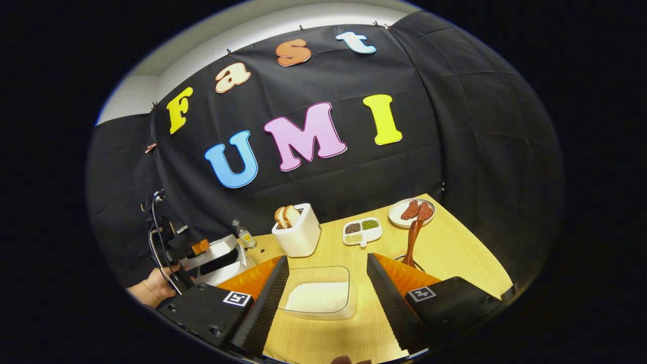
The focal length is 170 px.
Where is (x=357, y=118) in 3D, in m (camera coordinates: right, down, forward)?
(0.165, -0.384, 0.743)

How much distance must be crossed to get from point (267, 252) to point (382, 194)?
2.307 feet

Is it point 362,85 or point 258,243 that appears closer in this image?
point 362,85

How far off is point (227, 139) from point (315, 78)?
60.0 cm

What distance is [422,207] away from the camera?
23.51 inches

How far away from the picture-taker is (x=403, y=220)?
58.7 centimetres

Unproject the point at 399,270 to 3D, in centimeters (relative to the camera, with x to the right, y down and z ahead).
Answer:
(5.7, 7.3, 9.8)

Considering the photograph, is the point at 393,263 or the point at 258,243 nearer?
the point at 393,263

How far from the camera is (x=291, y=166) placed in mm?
814

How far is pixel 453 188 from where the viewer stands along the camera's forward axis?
0.806 meters

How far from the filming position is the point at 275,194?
0.857m

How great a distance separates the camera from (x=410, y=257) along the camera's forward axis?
29.7 centimetres

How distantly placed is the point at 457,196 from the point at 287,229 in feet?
3.359

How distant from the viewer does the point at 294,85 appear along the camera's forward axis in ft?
2.206

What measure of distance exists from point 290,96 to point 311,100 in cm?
10.7

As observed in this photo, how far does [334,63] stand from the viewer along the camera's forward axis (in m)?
0.633

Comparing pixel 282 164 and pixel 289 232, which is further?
pixel 282 164

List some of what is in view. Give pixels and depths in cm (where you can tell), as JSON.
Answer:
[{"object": "chopstick holder", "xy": [404, 262]}, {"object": "wooden spoon", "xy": [411, 235], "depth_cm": 30.5}, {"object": "cooker", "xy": [222, 255]}]
